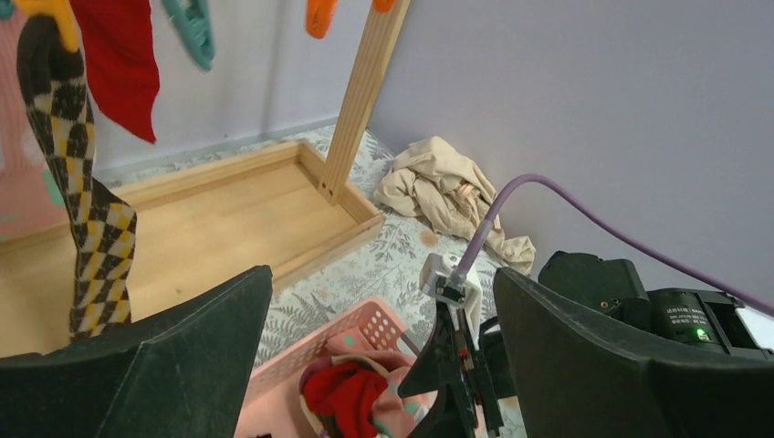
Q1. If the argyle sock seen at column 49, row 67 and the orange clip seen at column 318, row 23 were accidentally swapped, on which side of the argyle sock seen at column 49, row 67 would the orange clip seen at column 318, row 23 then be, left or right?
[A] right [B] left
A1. B

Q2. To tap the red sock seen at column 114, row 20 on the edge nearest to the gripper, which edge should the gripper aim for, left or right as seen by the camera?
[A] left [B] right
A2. B

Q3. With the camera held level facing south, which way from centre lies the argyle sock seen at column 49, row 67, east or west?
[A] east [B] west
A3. A

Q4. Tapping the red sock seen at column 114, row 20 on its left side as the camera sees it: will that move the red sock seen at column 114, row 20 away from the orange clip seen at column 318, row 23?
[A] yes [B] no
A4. B

